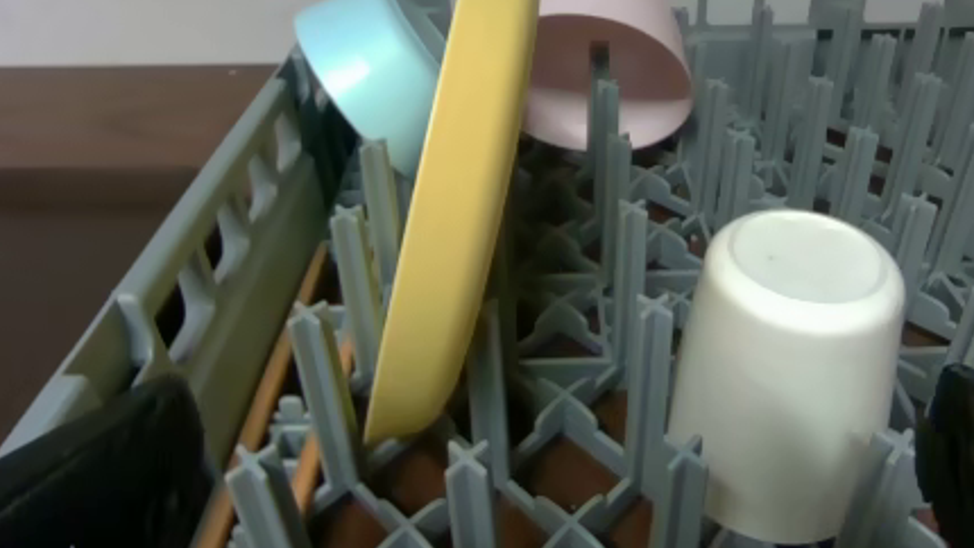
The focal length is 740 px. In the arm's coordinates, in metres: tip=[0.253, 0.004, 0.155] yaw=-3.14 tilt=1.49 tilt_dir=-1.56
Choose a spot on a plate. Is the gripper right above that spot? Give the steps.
Plate: at (454, 170)
Spot straight below the gripper: below the picture
Offset right in the picture: about -0.025 m
Offset up in the picture: about 0.092 m
Picture right, in the arm's axes = (cos(yaw), sin(yaw)) = (cos(-3.14), sin(-3.14)) = (-1.000, -0.002)
Picture up, in the arm's axes = (-sin(yaw), cos(yaw)) = (0.002, -1.000)
Move = offset right * picture right + offset up * picture up = -0.025 * (-1.000, -0.002) + 0.092 * (0.002, -1.000) = (0.025, -0.092) m
Goal = tip + move = (0.253, 0.004) + (0.025, -0.092) = (0.278, -0.088) m
Distance to move = sqrt(0.025^2 + (-0.092)^2) = 0.095 m
Lined up (within 0.02 m)? 0.095 >= 0.02, so no
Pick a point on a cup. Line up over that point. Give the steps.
Cup: at (782, 363)
Spot straight below the gripper: below the picture
Offset right in the picture: about 0.061 m
Offset up in the picture: about 0.086 m
Picture right, in the arm's axes = (cos(yaw), sin(yaw)) = (cos(-3.14), sin(-3.14)) = (-1.000, -0.002)
Picture up, in the arm's axes = (-sin(yaw), cos(yaw)) = (0.002, -1.000)
Move = offset right * picture right + offset up * picture up = 0.061 * (-1.000, -0.002) + 0.086 * (0.002, -1.000) = (-0.061, -0.086) m
Goal = tip + move = (0.253, 0.004) + (-0.061, -0.086) = (0.192, -0.082) m
Distance to move = sqrt((-0.061)^2 + (-0.086)^2) = 0.105 m
Lined up before the move (within 0.02 m)? 0.105 >= 0.02, so no
